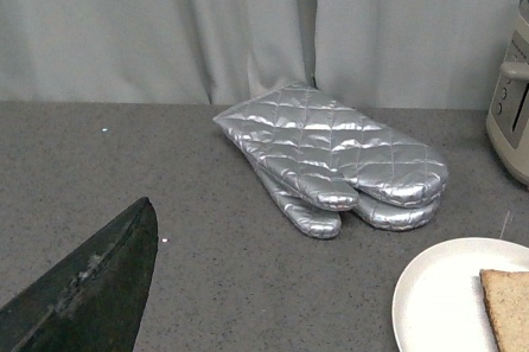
Query: Give the vertical distance between the gripper's pointing direction and the plate near x=443, y=333 in the hand-mounted camera view.
Result: 27.9 cm down
Query: how much left or right till im lined up with the plate near x=443, y=333
Result: 10.5 cm right
Query: How far past the fingertips, in the pointing direction, is the plate near x=443, y=333?
Result: 17.0 cm
